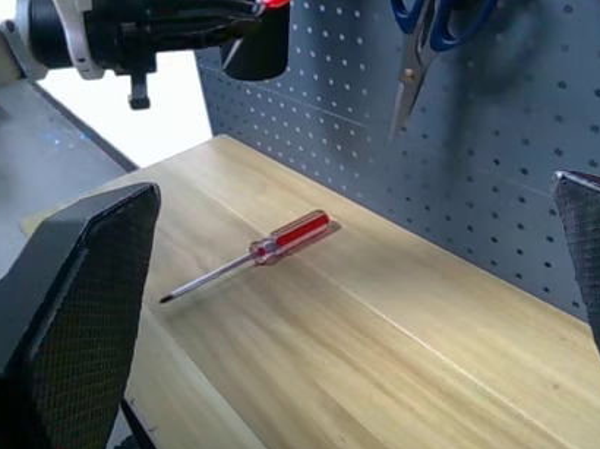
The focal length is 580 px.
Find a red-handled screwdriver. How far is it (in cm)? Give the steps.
Position in the image: (310, 227)
Edges: (177, 297), (328, 217)
Size in the image = √((328 - 177)² + (297 - 217)²) = 171 px
Physical size ≈ 16.5 cm
Distance from the camera = focal length · physical size / size in the image = 580 · 16.5 / 171 = 56.0 cm
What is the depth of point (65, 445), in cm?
6.5
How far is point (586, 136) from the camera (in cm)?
35.9
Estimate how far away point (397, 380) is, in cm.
40.4
